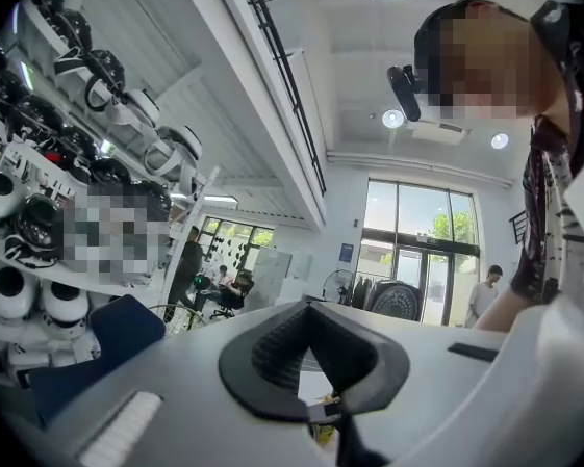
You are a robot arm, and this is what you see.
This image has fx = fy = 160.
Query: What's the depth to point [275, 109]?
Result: Approximately 4.6 ft.
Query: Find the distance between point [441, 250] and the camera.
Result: Around 10.2 ft.
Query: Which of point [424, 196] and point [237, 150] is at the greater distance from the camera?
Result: It's point [424, 196].
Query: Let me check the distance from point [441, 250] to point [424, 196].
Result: About 5.5 ft, straight-line.
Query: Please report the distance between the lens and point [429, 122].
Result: 8.2 ft or so.
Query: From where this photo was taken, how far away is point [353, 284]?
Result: Roughly 11.1 ft.
